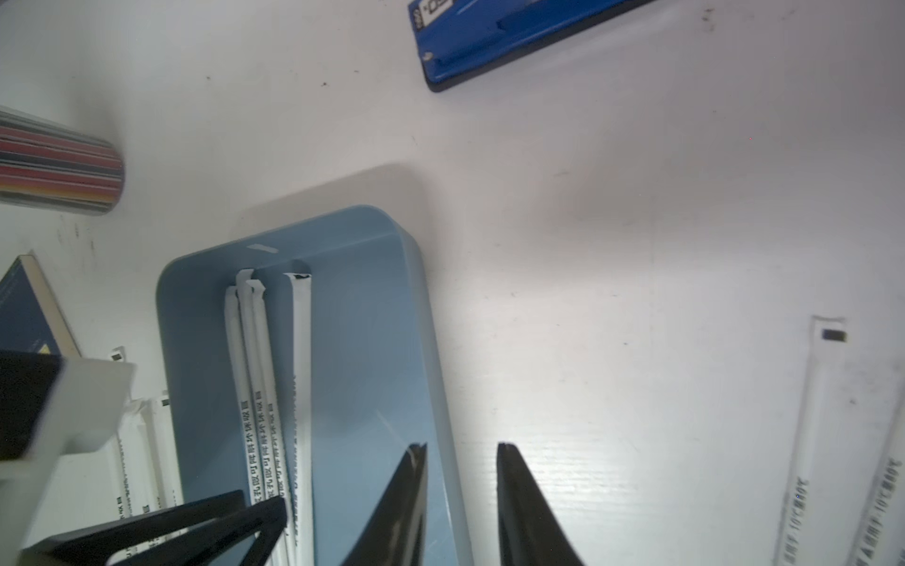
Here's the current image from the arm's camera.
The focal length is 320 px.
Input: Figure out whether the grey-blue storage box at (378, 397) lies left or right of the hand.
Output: Left.
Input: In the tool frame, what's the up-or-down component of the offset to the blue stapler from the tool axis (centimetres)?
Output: Up 12.2 centimeters.
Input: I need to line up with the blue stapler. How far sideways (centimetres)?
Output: Right 1.0 centimeters.
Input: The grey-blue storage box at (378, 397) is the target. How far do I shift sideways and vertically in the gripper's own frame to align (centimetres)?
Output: Left 5.0 centimeters, down 7.0 centimeters.
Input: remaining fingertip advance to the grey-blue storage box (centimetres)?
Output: 9.3 centimeters.
